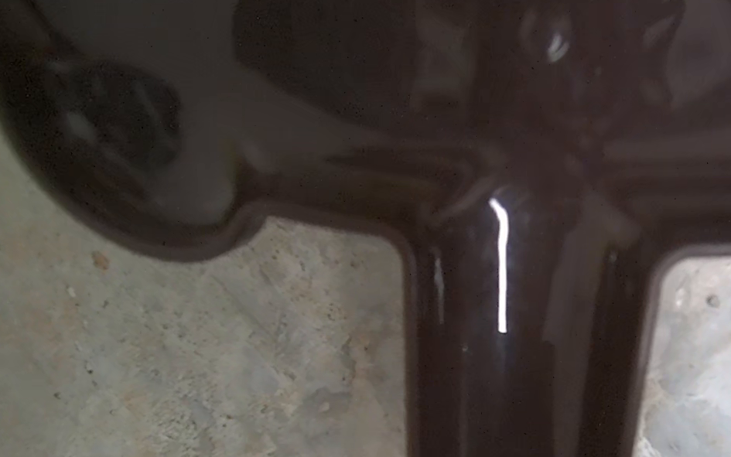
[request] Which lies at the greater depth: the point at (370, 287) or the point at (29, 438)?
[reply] the point at (29, 438)
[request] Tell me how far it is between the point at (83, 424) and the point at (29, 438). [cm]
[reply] approximately 2 centimetres
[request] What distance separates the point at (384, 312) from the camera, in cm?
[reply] approximately 11 centimetres
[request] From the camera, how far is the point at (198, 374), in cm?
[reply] approximately 13 centimetres
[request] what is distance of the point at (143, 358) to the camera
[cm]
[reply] approximately 13 centimetres
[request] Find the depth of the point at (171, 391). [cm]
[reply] approximately 13 centimetres
